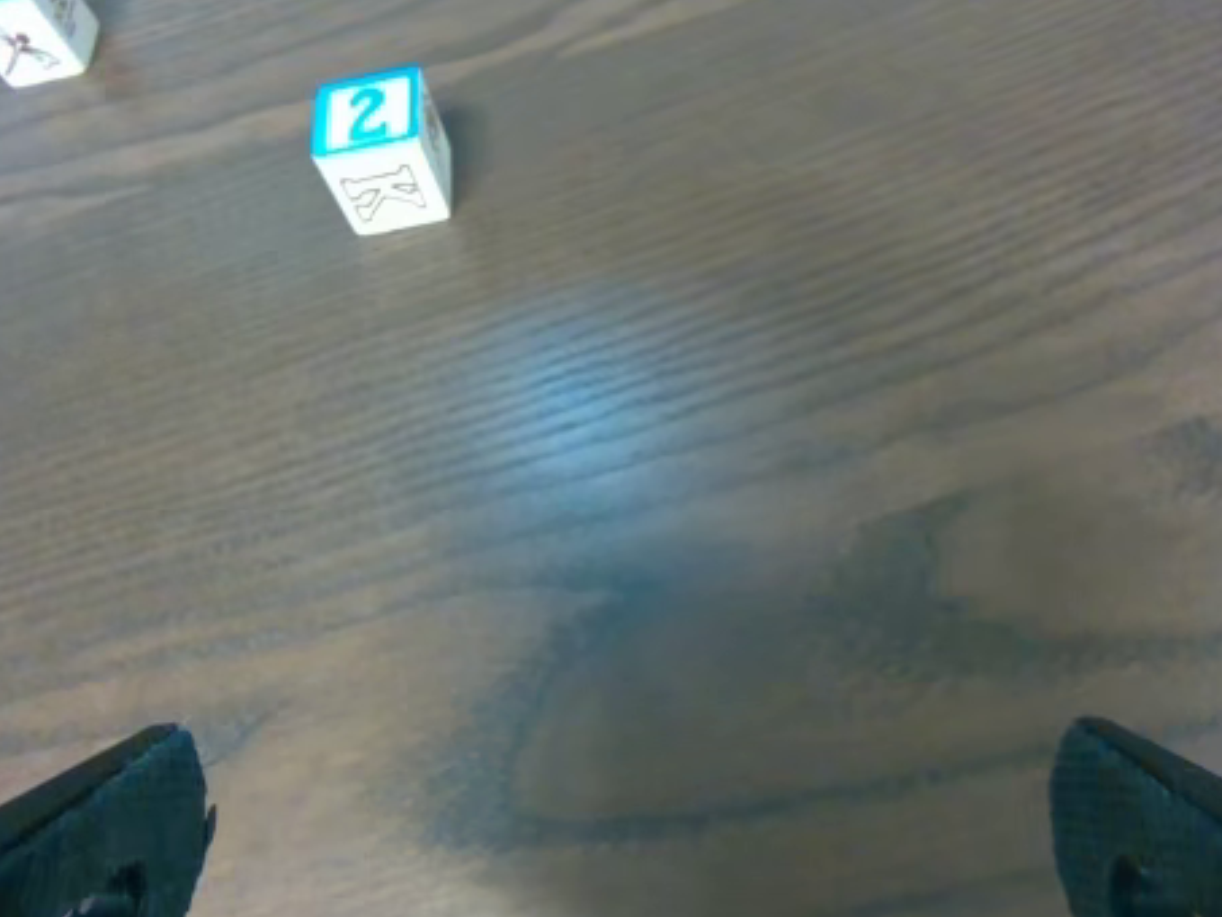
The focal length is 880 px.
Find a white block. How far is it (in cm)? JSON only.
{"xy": [381, 141], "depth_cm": 22.6}
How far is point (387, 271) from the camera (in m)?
0.246
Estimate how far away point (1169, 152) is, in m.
0.227
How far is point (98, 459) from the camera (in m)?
0.231
